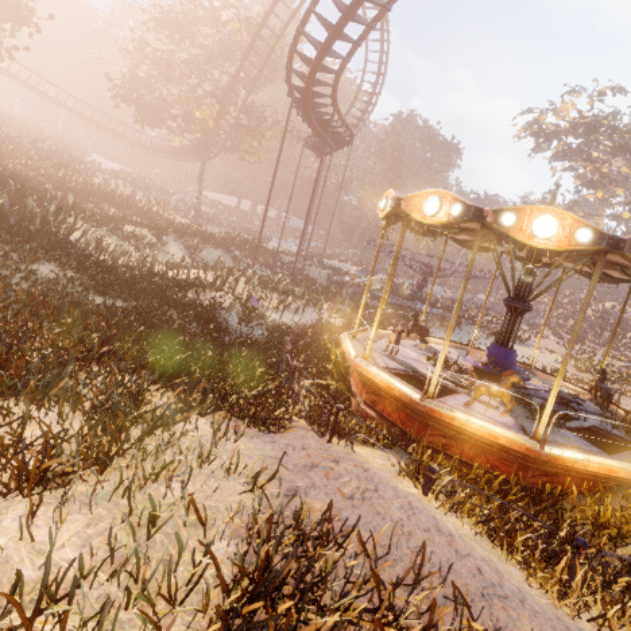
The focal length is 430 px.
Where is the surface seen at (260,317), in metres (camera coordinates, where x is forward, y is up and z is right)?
(16.06, -0.05, -1.98)

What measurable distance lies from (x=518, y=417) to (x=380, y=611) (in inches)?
254

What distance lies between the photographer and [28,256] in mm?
11602

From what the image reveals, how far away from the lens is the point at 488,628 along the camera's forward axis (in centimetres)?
384

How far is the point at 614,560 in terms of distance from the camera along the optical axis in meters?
6.20

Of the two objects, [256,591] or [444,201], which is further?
[444,201]

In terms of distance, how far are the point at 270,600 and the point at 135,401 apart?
3161 millimetres

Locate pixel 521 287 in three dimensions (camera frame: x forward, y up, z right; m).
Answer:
(10.39, 0.69, 5.07)

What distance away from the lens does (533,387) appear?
1164 cm

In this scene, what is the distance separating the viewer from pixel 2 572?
9.59 ft

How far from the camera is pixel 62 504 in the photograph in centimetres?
352

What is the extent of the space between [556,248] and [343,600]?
5935 millimetres

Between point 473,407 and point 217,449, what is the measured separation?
17.9 feet

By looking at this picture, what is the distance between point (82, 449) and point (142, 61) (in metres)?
44.1

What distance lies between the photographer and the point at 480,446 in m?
7.84

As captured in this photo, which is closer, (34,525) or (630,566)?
(34,525)

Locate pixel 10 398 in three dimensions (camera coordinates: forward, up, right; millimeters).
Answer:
(4835, -885, -3286)

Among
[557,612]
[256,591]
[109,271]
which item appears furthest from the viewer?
[109,271]

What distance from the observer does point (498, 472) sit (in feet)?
25.0

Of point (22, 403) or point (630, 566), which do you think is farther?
point (630, 566)

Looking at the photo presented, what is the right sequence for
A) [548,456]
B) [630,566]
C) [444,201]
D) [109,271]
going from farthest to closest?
1. [109,271]
2. [444,201]
3. [548,456]
4. [630,566]

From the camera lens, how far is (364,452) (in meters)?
7.70

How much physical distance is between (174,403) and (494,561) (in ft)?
14.8
